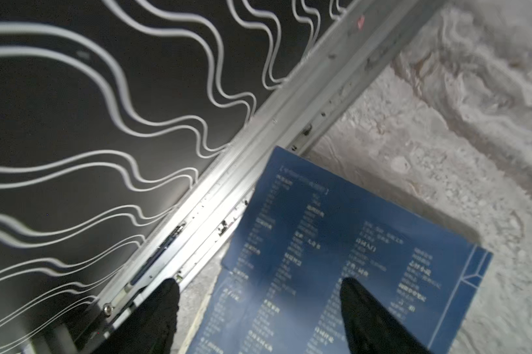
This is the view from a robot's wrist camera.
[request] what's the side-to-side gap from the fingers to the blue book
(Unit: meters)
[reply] Right by 0.035m.
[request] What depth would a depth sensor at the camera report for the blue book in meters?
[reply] 0.138m.
